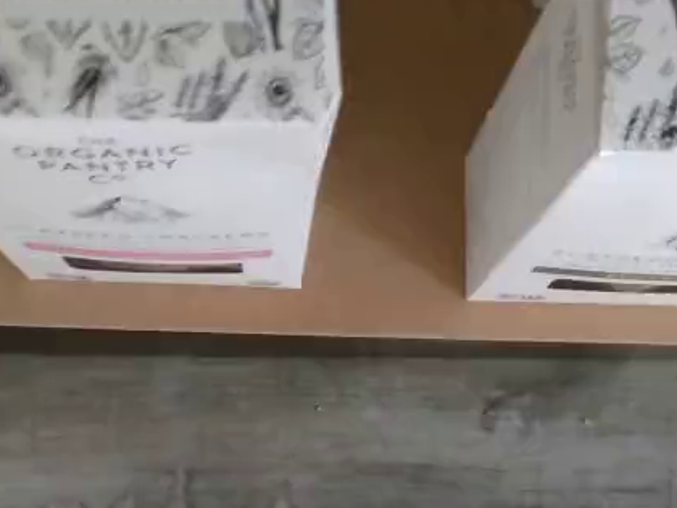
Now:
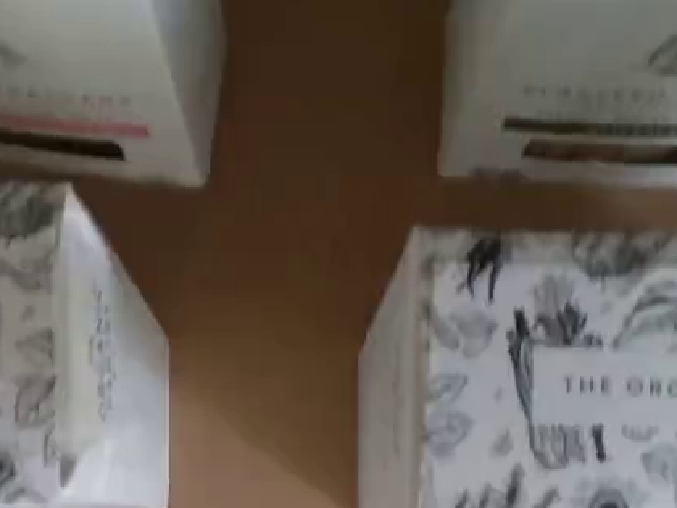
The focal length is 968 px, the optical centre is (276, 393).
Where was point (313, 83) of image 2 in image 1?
out of view
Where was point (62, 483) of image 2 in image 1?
[325, 106]
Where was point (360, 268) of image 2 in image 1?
[465, 84]
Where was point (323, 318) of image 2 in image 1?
[433, 127]
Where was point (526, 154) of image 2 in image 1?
out of view
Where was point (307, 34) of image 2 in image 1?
out of view
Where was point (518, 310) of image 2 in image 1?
out of view
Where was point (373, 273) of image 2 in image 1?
[476, 88]
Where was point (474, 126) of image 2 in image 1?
out of view
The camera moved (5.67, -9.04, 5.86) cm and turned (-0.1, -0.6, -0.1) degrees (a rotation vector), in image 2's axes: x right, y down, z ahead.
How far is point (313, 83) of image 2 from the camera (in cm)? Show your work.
In image 1: out of view, so can't triangulate
Depth by eye ≈ 38.8 cm
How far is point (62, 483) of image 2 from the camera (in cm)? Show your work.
In image 1: (325, 106)
Lens distortion: small
With the camera's turn undone = (325, 106) rotated by (0.1, 0.6, 0.1) degrees = (336, 104)
Parallax in y = 104 - 483 = -379 px
Pixels from centre = 104 - 393 = -289 px
Depth = (focal length · move down - pixels from centre · move ahead) / parallax = (968 · (-9.04) - (-289) · 5.86) / (-379) = (-8750.72 - (-1693.54)) / (-379) = -7057.18 / (-379) = 18.6 cm
